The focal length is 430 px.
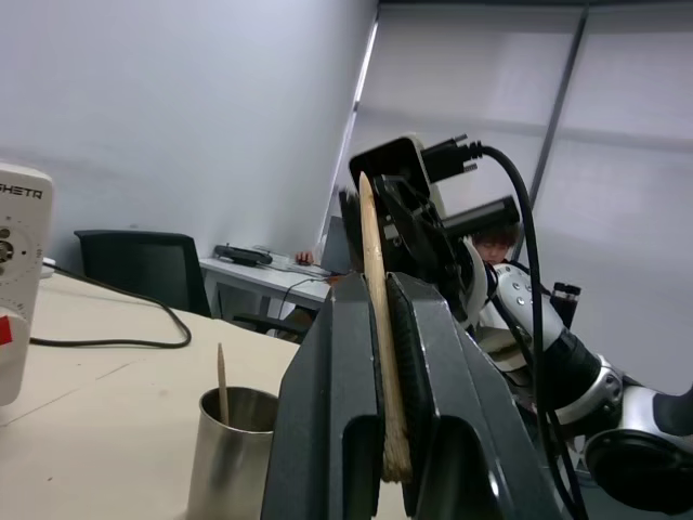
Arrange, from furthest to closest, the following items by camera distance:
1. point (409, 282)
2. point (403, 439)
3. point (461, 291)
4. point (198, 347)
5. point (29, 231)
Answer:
point (198, 347)
point (29, 231)
point (461, 291)
point (409, 282)
point (403, 439)

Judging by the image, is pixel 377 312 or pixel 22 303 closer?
pixel 377 312

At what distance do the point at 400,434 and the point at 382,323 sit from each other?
0.023 metres

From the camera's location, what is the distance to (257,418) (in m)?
0.315

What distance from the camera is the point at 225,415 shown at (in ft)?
0.993

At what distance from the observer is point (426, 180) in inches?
9.61

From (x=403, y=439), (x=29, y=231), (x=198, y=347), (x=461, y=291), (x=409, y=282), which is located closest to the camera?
(x=403, y=439)

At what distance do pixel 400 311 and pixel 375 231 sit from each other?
1.84 inches

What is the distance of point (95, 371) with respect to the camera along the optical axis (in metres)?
0.443

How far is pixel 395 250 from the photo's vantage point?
0.690ft

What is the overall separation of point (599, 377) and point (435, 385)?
0.314 meters

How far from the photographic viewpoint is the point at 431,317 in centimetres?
7.4

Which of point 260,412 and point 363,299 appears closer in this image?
point 363,299

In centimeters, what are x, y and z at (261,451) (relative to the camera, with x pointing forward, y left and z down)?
(28.1, 5.5, 12.2)

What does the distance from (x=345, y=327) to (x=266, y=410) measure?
267mm

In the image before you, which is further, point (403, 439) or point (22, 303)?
point (22, 303)

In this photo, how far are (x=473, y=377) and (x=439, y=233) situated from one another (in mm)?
155

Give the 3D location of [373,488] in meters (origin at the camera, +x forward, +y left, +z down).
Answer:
(0.063, -0.004, 0.033)

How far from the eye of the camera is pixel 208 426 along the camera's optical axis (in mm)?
271

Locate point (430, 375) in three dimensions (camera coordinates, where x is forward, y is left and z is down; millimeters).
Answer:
(64, -13, 16)

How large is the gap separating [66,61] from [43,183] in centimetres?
75.5

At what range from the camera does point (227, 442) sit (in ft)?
0.882

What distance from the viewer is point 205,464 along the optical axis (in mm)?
275
